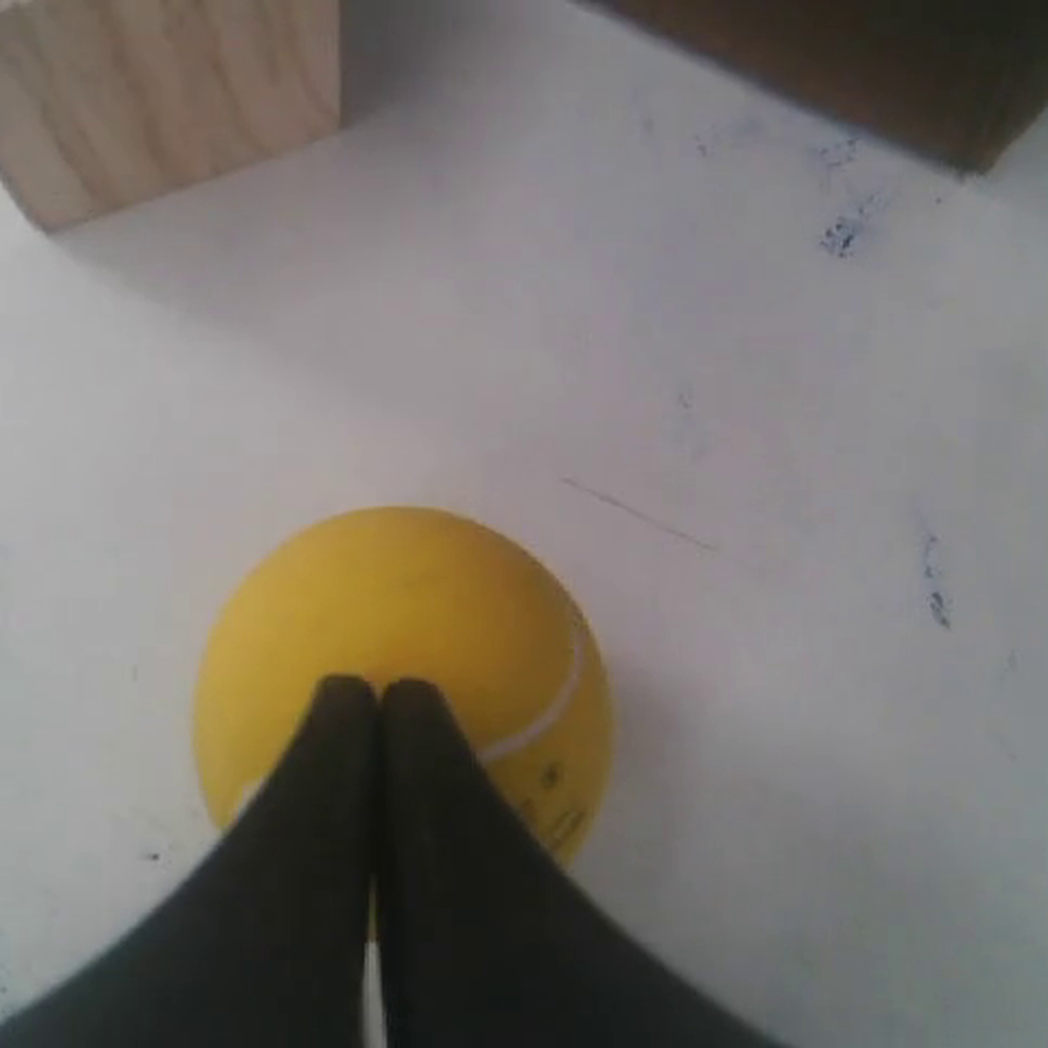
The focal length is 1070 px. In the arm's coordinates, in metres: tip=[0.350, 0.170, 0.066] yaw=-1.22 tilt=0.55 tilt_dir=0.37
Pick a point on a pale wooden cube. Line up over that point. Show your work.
Pale wooden cube: at (103, 103)
Spot straight below the gripper: (372, 739)
Offset right in the picture ≈ -0.044 m
Offset up in the picture ≈ 0.098 m
Picture right, in the arm's axes = (cos(yaw), sin(yaw)) = (cos(-1.22), sin(-1.22)) = (0.344, -0.939)
Picture up, in the arm's axes = (-sin(yaw), cos(yaw)) = (0.939, 0.344)
Move = offset right × picture right + offset up × picture up = -0.044 × (0.344, -0.939) + 0.098 × (0.939, 0.344) = (0.077, 0.075) m
New position = tip + move = (0.350, 0.170) + (0.077, 0.075) = (0.427, 0.245) m
Distance to move = √(0.077² + 0.075²) = 0.107 m
Lined up before moving (within 0.02 m)? 0.107 ≥ 0.02, so no
